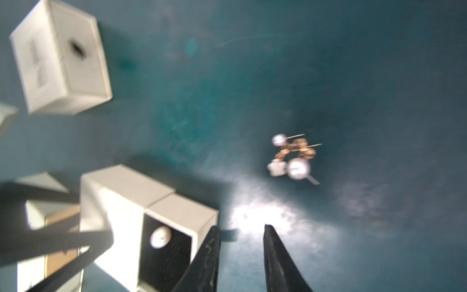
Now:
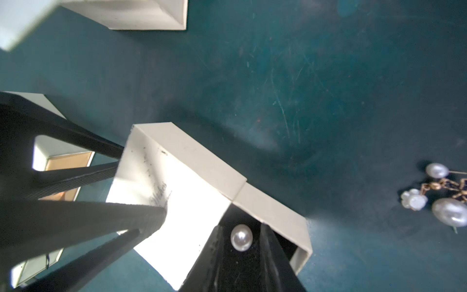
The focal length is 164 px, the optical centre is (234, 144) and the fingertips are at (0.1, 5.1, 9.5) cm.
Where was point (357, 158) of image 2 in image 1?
[233, 149]
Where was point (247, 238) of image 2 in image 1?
[163, 236]
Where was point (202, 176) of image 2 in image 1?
[126, 195]
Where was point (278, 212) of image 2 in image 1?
[187, 211]
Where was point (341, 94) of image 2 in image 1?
[208, 107]
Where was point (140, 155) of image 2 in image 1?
[89, 195]
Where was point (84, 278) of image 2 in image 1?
[55, 281]
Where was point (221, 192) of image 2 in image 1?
[139, 205]
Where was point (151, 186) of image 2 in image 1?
[100, 216]
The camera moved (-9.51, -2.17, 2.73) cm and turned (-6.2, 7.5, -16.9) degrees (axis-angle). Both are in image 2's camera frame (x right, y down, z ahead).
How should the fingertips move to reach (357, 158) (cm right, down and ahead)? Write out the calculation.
Same point in image 1: (233, 149)
Lens distortion: small
With the camera's turn undone = (233, 149) rotated by (6.2, -7.5, 16.9) degrees = (213, 128)
Disparity in x = 213 - 357 = -144 px
Pixels from centre = 213 - 234 = -21 px
Depth = (focal length * move right - pixels from centre * move ahead) / disparity = (164 * (-9.51) - (-21) * 2.73) / (-144) = (-1559.64 - (-57.33)) / (-144) = -1502.31 / (-144) = 10.4 cm
Right of the camera = (x - centre x) * depth / focal length = (357 - 234) * 10.4 / 164 = 7.8 cm
Down from the camera = (y - centre y) * depth / focal length = (158 - 144) * 10.4 / 164 = 0.9 cm
Offset = (right, down, depth) - fingertips = (7.8, 0.9, 10.4) - (0.1, 5.1, 9.5) = (7.7, -4.2, 0.9) cm
Would closing now pinch that exact spot? no
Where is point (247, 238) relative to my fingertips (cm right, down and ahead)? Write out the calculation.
Same point in image 1: (163, 236)
Lens distortion: small
With the camera's turn undone = (163, 236) rotated by (6.2, -7.5, 16.9) degrees = (118, 192)
Disparity in x = 118 - 247 = -129 px
Pixels from centre = 118 - 234 = -116 px
Depth = (focal length * move right - pixels from centre * move ahead) / disparity = (164 * (-9.51) - (-116) * 2.73) / (-129) = (-1559.64 - (-316.68)) / (-129) = -1242.96 / (-129) = 9.6 cm
Right of the camera: about 0.8 cm
Down from the camera: about 5.1 cm
Offset = (right, down, depth) - fingertips = (0.8, 5.1, 9.6) - (0.1, 5.1, 9.5) = (0.7, 0.0, 0.1) cm
Would closing now pinch that exact spot? yes
